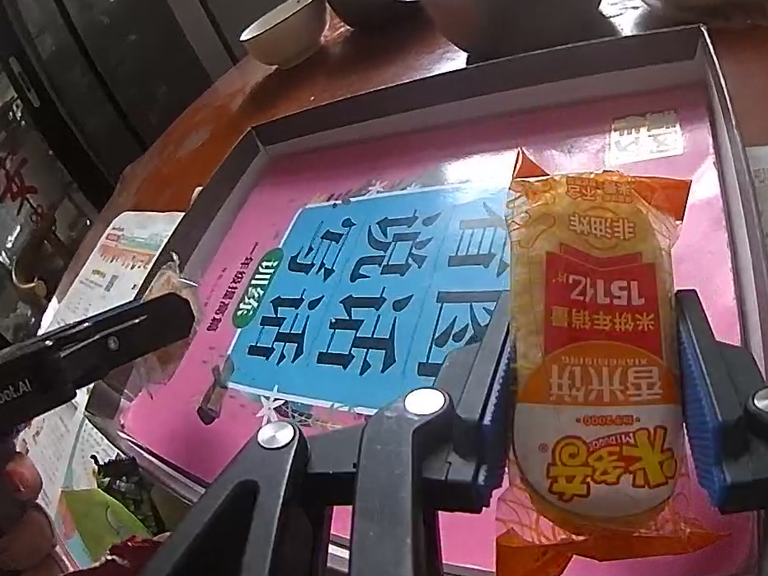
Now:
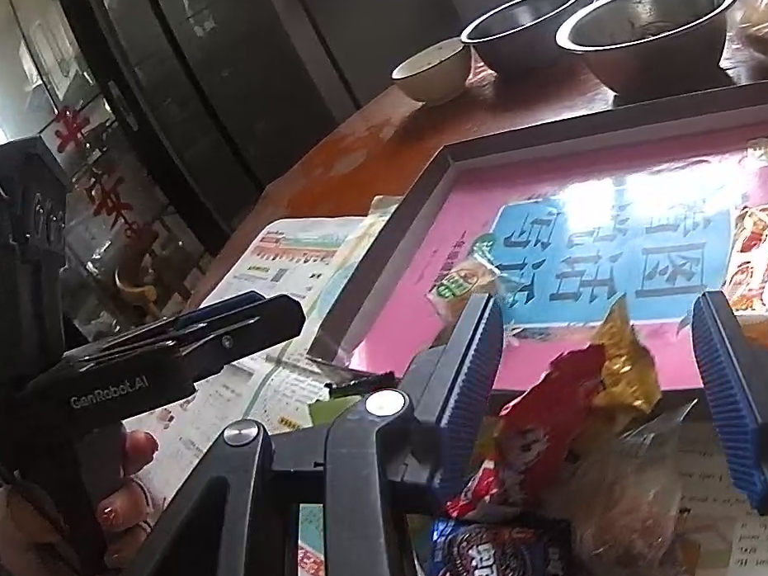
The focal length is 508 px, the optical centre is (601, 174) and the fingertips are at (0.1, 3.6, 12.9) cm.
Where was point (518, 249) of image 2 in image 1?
[300, 276]
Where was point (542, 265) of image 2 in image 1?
[319, 304]
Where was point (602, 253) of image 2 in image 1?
[387, 294]
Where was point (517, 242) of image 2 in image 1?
[302, 264]
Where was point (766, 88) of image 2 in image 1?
[648, 42]
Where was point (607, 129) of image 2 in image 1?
[440, 99]
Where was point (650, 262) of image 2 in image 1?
[444, 317]
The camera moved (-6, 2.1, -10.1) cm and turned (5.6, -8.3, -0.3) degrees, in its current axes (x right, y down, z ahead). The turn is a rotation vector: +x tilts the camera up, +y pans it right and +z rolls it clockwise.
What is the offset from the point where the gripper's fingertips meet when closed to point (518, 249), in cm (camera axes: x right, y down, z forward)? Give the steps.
In image 1: (300, 276)
Lens distortion: too large to triangulate
Depth by eye ≈ 32.5 cm
Right of the camera = (x - centre x) · depth / focal length = (518 - 601) · 32.5 / 508 = -5.3 cm
Down from the camera = (y - centre y) · depth / focal length = (249 - 174) · 32.5 / 508 = 4.8 cm
Offset = (right, down, depth) - fingertips = (-5.3, 4.8, 32.5) - (0.1, 3.6, 12.9) = (-5.4, 1.2, 19.6) cm
Between the fingers? no
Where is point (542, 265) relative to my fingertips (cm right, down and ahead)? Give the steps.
In image 1: (319, 304)
Lens distortion: too large to triangulate
Depth by eye ≈ 30.5 cm
Right of the camera = (x - centre x) · depth / focal length = (542 - 601) · 30.5 / 508 = -3.5 cm
Down from the camera = (y - centre y) · depth / focal length = (265 - 174) · 30.5 / 508 = 5.5 cm
Offset = (right, down, depth) - fingertips = (-3.5, 5.5, 30.5) - (0.1, 3.6, 12.9) = (-3.6, 1.9, 17.6) cm
Between the fingers? no
